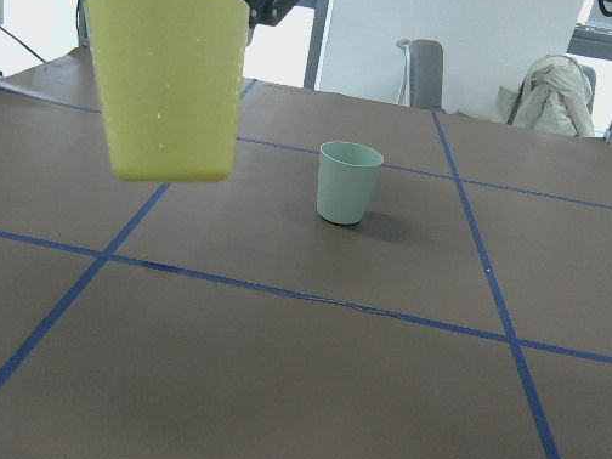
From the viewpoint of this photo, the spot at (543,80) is 74.6 inches away.
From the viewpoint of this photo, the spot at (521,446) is 16.6 inches away.
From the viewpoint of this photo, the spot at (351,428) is 16.1 inches away.
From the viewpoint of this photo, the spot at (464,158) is 38.7 inches away.
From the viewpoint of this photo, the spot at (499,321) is 22.1 inches away.
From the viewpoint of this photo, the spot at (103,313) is 18.5 inches away.
